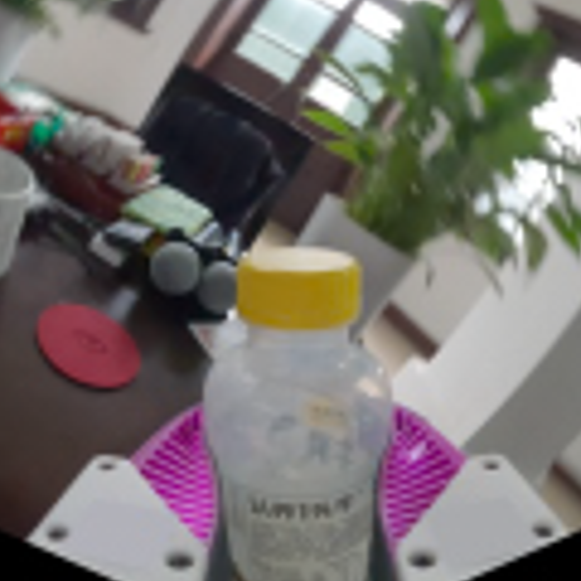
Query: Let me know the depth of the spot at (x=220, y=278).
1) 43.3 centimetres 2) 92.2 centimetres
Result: 1
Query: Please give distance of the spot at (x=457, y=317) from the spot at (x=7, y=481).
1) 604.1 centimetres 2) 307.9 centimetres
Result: 2
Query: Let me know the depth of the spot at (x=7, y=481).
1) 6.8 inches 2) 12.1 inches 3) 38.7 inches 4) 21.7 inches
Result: 1
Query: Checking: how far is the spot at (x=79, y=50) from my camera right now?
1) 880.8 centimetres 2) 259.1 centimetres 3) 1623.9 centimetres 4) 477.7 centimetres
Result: 2
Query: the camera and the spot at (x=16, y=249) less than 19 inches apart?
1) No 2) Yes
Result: 2
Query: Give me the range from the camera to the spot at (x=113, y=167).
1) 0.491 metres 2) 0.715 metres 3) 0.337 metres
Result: 1
